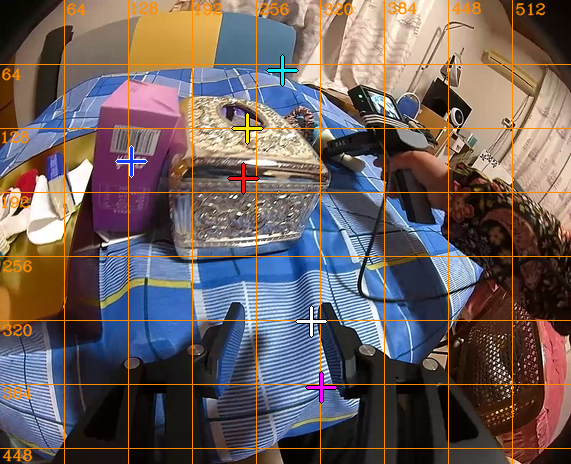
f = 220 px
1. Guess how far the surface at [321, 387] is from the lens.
Close to 14.0 cm.
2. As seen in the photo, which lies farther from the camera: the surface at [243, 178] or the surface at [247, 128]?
My answer is the surface at [247, 128].
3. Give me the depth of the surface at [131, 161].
I'd estimate 12.3 cm.
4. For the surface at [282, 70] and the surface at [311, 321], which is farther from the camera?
I'd go with the surface at [282, 70].
